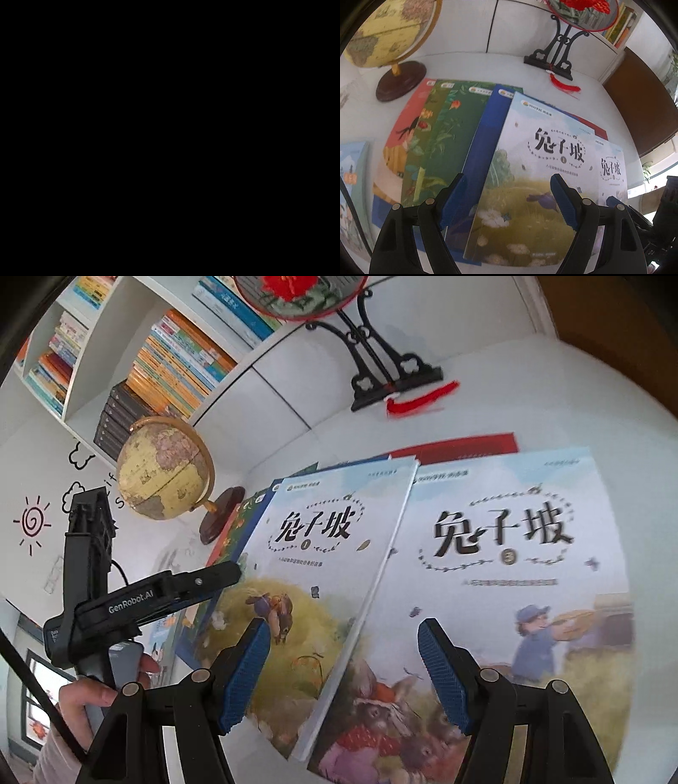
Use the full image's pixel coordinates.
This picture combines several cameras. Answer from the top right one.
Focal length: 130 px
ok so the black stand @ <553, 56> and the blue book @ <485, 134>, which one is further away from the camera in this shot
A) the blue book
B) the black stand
B)
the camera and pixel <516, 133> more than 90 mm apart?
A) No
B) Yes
B)
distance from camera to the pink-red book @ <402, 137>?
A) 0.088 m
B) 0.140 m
B)
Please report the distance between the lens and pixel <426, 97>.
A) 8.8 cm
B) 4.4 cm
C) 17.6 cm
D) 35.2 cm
C)
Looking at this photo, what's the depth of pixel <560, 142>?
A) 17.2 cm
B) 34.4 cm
A)
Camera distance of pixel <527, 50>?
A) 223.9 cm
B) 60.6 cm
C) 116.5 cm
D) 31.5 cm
D)
